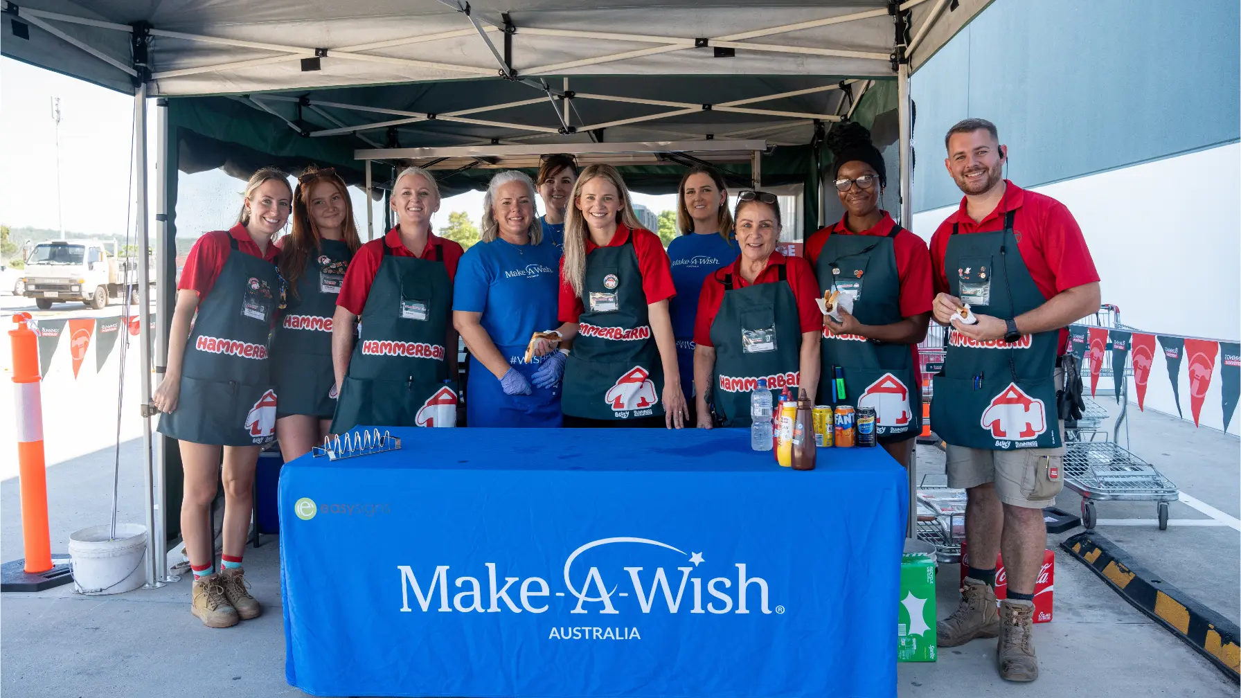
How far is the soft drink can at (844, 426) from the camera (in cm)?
246.1
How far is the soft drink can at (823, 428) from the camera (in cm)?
246.9
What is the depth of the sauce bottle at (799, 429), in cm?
216.2
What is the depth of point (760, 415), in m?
2.400
